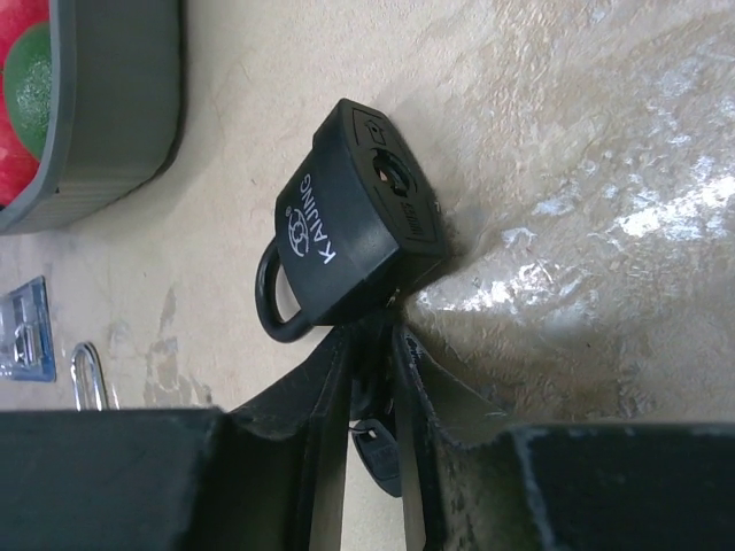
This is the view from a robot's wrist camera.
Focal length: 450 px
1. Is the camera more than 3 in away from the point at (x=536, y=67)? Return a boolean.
True
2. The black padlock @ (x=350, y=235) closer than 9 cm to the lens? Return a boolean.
False
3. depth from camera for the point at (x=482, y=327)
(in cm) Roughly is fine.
About 13 cm.
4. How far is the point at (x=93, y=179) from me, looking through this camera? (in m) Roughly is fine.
About 0.22 m from the camera.
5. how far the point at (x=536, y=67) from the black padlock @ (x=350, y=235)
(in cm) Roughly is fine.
Somewhere around 7 cm.
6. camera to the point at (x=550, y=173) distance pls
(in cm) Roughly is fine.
The camera is 12 cm from the point at (x=550, y=173).
